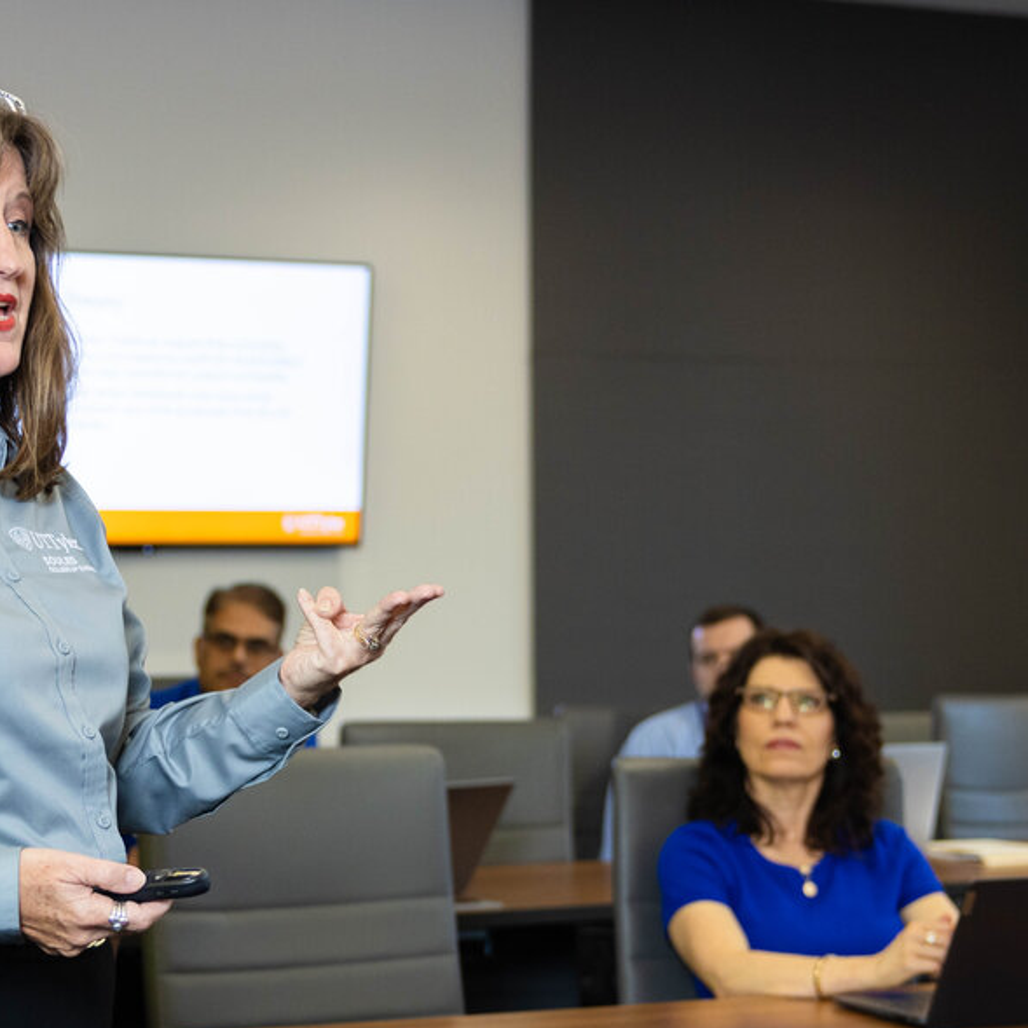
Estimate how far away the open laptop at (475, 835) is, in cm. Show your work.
Edge pixels: (452, 782), (459, 900)
Actual size ≈ 21.7 cm
Size in the image = √((459 - 452)² + (900 - 782)²) = 118 px
Focal length ≈ 2010 px
Depth = focal length × actual size / size in the image = 2010 × 21.7 / 118 = 369.6 cm
